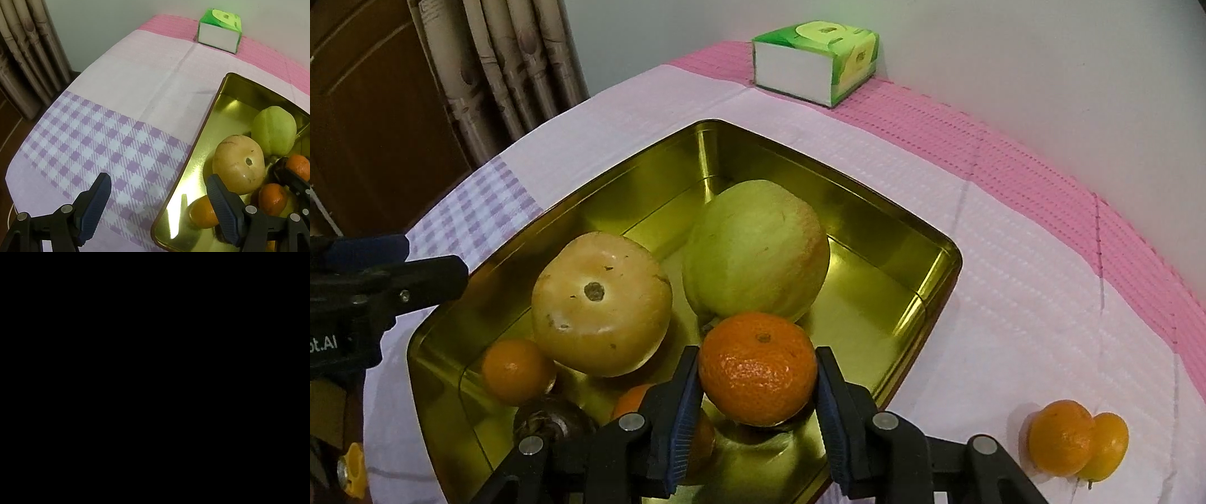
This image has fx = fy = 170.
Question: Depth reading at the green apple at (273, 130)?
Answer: Somewhere near 15.8 centimetres.

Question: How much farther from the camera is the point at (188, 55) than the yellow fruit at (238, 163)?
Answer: 17.3 centimetres.

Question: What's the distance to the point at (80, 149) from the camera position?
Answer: Approximately 20.7 centimetres.

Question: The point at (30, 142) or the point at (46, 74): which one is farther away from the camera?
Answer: My answer is the point at (46, 74).

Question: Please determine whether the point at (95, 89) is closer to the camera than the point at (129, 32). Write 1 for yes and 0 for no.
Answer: 1

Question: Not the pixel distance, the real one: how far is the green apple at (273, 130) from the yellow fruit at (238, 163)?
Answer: It's about 7.0 centimetres.

